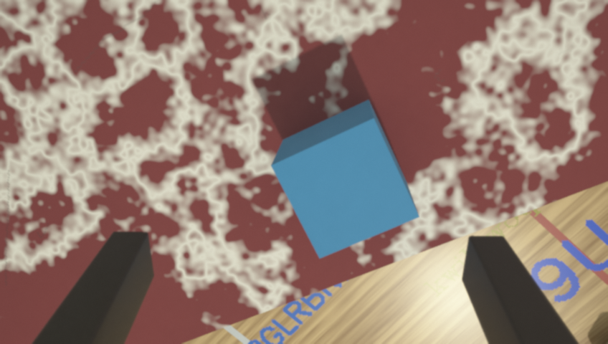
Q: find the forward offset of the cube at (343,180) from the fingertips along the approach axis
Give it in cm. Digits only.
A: 5.5
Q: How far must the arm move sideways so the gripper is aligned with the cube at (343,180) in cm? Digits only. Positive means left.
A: -1.1
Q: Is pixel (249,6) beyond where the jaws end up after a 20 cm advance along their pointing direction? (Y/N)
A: N
